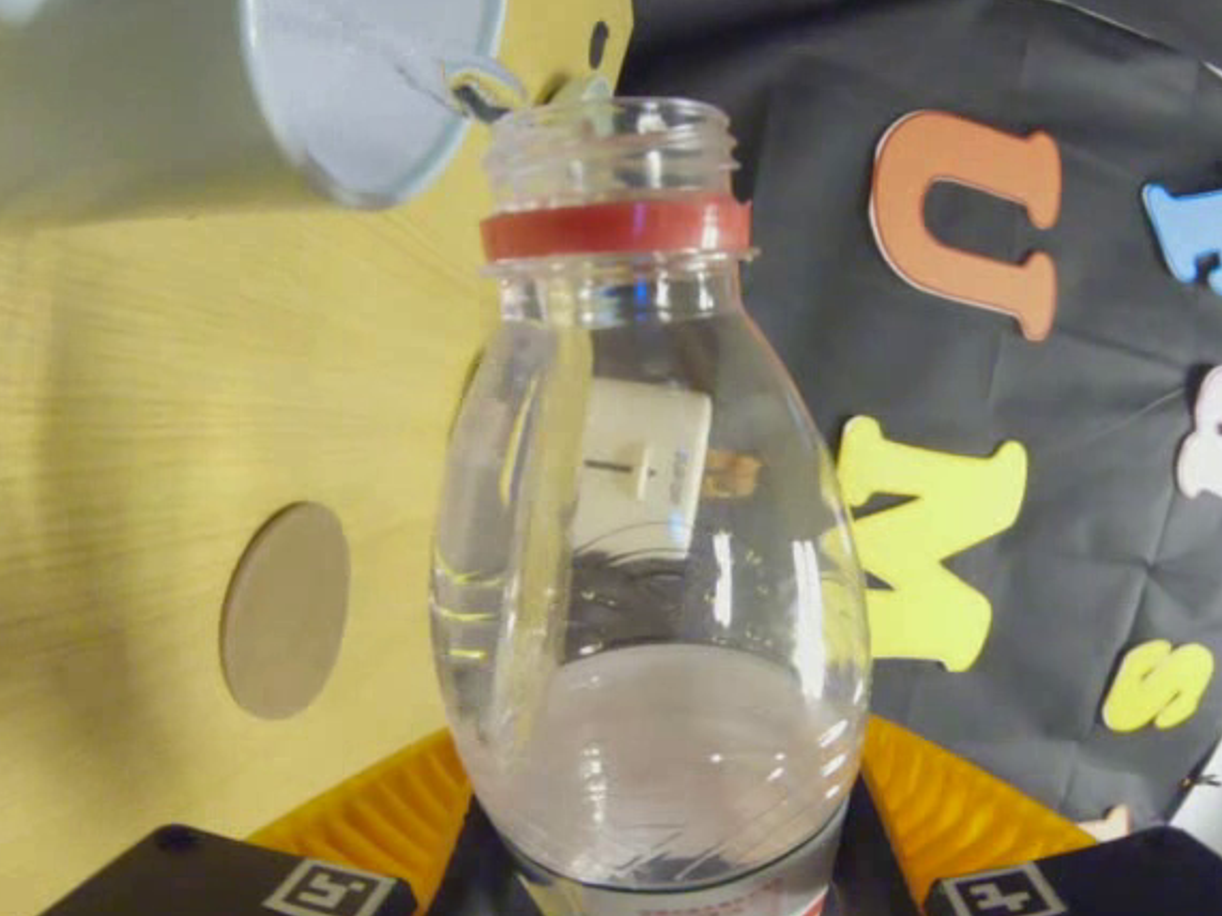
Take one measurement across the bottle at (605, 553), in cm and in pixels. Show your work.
Physical size ≈ 5.8 cm
Endpoints: (431, 565), (850, 537)
Apparent size = sqrt((850 - 431)^2 + (565 - 537)^2) = 420 px
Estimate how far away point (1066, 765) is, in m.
0.94
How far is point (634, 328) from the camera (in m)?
0.09
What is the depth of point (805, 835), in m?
0.09
